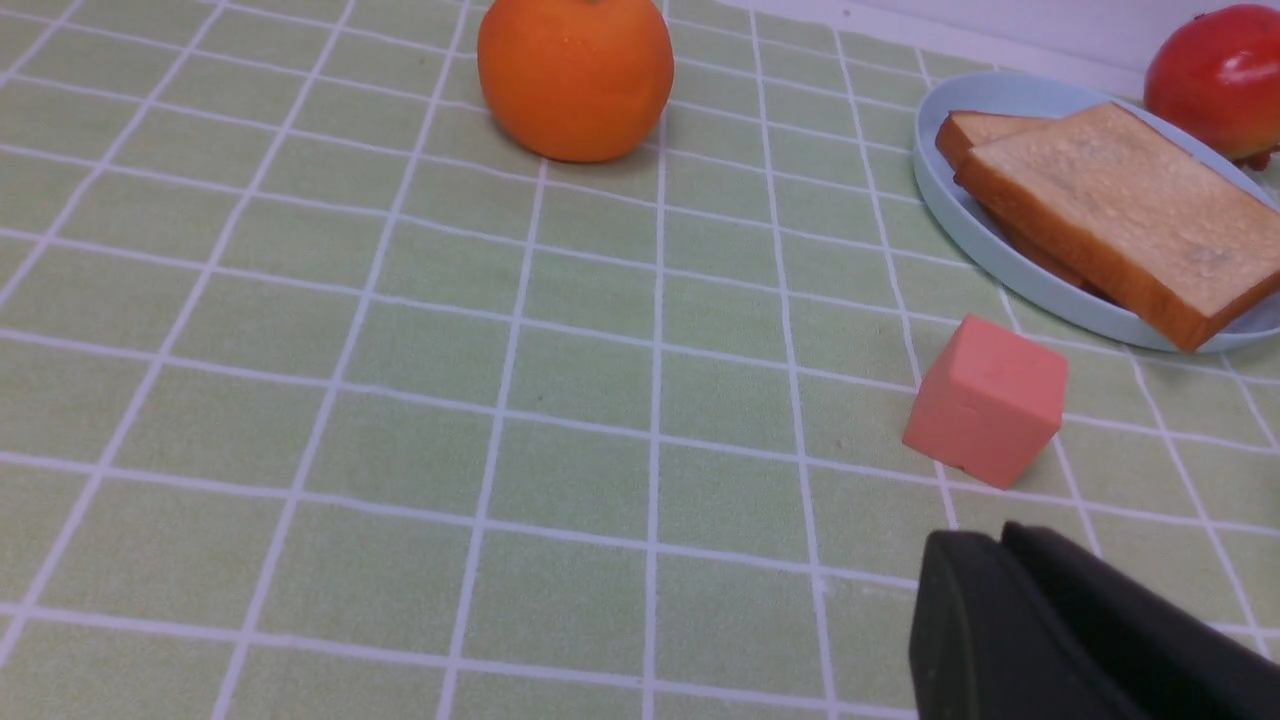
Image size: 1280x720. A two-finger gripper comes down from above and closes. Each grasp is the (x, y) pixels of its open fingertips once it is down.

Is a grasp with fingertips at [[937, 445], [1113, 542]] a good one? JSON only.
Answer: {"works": false, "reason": "finger_hits_object"}

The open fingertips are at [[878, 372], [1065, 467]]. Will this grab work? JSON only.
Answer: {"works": true}

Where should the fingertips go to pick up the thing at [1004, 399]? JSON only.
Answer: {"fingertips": [[886, 380], [1053, 456]]}

